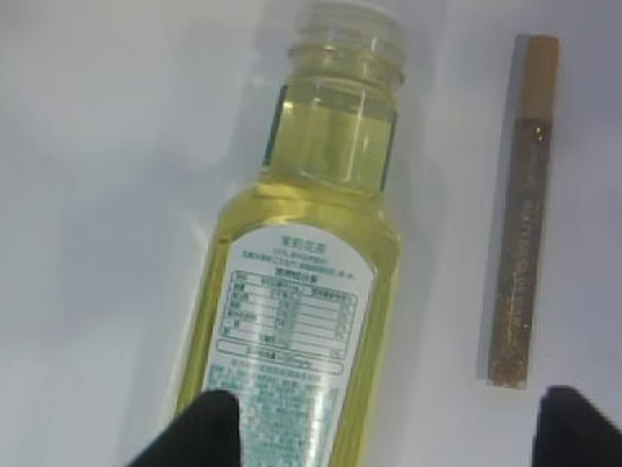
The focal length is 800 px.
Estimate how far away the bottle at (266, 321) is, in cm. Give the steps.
True span ≈ 5.8 cm
Edge pixels: (196, 308), (384, 345)
Apparent span = √((384 − 196)² + (345 − 308)²) = 192 px
Depth = focal length × true span ÷ apparent span = 800 × 5.8 ÷ 192 = 24.2 cm
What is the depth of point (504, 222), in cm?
30.0
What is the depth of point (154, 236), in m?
0.296
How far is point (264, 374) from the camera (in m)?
0.233
